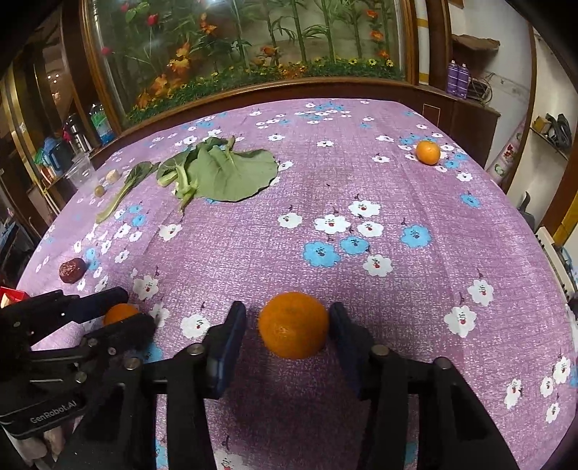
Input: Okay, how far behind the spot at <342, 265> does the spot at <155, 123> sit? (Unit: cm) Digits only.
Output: 82.9
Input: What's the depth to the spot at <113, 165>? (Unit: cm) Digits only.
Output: 42.4
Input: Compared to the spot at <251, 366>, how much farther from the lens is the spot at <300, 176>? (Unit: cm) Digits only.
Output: 11.2
